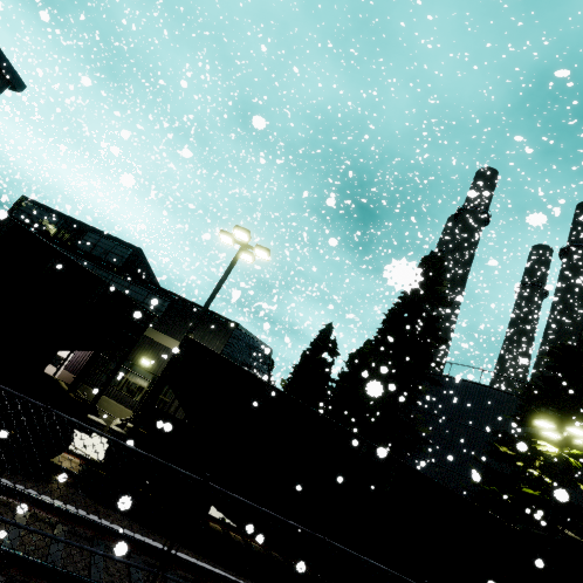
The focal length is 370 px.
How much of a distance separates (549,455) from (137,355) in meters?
25.2

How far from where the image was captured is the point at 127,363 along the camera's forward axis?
19.0 metres

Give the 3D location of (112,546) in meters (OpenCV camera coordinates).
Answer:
(-3.33, 4.72, 6.76)

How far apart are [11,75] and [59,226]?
9751 millimetres

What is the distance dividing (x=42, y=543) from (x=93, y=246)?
921 inches

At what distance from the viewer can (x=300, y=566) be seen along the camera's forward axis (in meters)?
5.34

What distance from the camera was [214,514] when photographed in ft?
46.8

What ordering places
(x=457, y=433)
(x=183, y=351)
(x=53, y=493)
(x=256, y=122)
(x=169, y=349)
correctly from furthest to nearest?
(x=457, y=433) → (x=169, y=349) → (x=183, y=351) → (x=53, y=493) → (x=256, y=122)

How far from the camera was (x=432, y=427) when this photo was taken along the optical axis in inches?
1036

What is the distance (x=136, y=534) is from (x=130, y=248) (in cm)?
2046

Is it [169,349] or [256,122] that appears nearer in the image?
[256,122]

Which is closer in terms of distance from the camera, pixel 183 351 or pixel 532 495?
pixel 183 351

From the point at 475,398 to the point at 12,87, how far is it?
37446mm

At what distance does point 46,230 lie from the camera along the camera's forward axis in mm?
26123

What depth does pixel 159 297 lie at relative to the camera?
67.4 feet

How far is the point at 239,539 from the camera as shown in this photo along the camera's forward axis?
1213 centimetres

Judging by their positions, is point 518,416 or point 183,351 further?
point 518,416

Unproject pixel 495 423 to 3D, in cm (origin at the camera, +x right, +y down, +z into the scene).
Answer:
(1320, 860, 2490)

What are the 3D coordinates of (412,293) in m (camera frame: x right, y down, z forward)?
(8.21, 0.14, 26.06)

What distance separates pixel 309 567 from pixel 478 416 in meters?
17.2

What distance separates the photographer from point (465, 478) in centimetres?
2374

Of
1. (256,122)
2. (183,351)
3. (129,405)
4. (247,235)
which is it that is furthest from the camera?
(129,405)

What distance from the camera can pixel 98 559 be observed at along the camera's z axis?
5.95 meters
